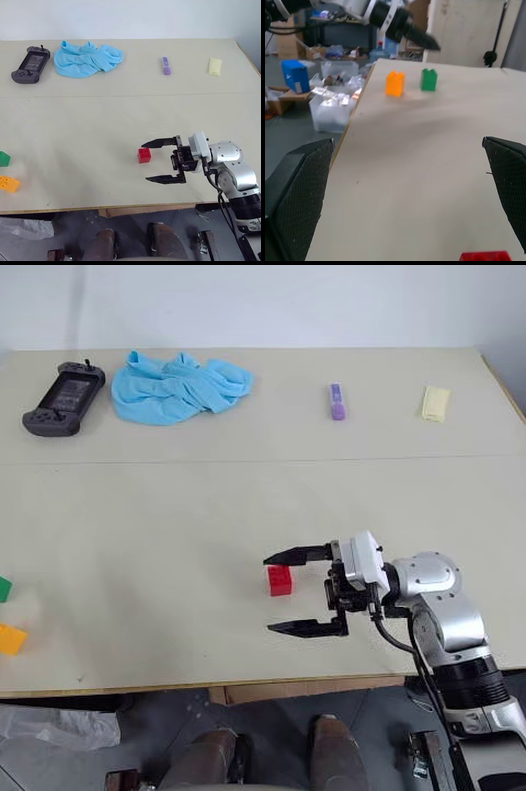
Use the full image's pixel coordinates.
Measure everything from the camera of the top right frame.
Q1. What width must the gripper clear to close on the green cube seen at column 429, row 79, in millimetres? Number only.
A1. 34

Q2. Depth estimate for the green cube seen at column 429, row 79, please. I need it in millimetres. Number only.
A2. 482

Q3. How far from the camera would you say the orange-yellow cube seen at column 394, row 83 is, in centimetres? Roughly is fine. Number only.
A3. 44

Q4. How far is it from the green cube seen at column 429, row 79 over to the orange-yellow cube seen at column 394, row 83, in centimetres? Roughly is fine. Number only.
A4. 9

